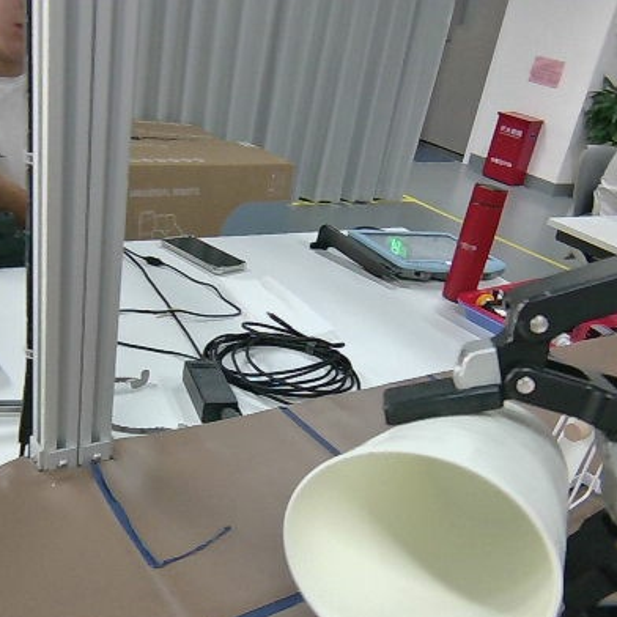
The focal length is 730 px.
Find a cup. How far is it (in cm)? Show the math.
Pixel: (425, 537)
Edge pixels: (295, 578), (565, 525)
Apparent size = √((565 - 295)² + (578 - 525)²) = 275 px
Physical size ≈ 8.8 cm
Distance = focal length × physical size / apparent size = 730 × 8.8 / 275 = 23.4 cm
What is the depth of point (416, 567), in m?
0.251
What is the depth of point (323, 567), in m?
0.248
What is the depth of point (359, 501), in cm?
25.1
